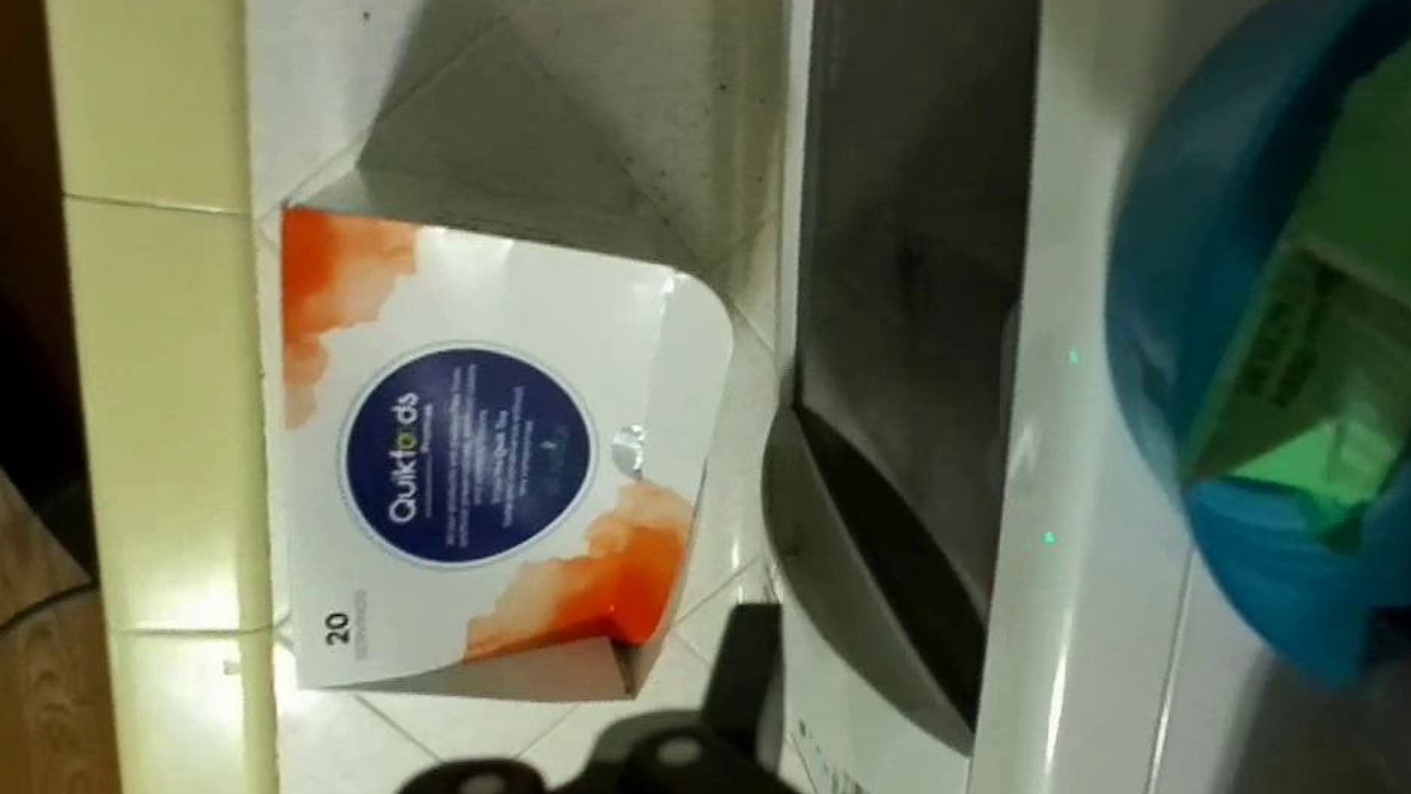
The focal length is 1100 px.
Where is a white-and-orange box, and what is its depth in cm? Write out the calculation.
Pixel: (503, 371)
Endpoints: (281, 446), (702, 469)
Size in pixels = √((702 − 281)² + (469 − 446)²) = 422 px
True size ≈ 10.9 cm
Distance = focal length × true size ÷ size in pixels = 1100 × 10.9 ÷ 422 = 28.4 cm
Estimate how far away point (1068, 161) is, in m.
0.192
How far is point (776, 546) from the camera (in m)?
0.336
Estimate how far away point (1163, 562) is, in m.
0.212
